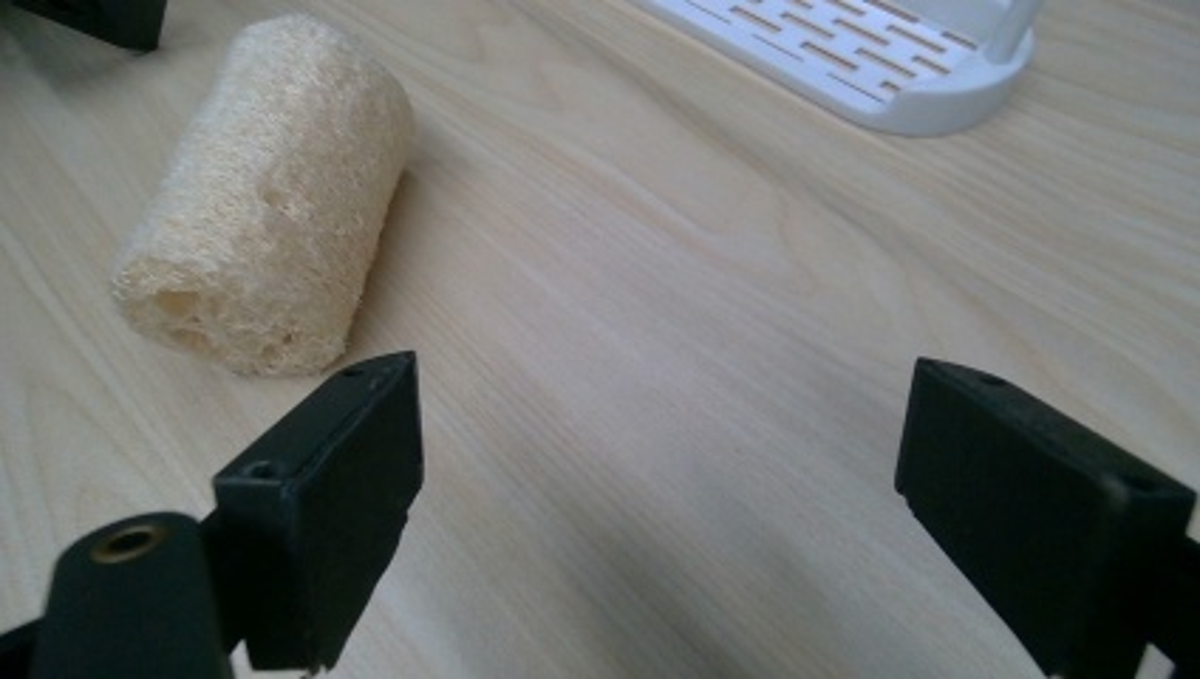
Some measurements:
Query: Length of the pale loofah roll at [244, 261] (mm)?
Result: About 87mm.
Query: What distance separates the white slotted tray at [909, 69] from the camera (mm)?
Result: About 203mm.
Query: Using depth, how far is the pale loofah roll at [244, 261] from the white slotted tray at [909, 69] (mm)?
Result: About 205mm.
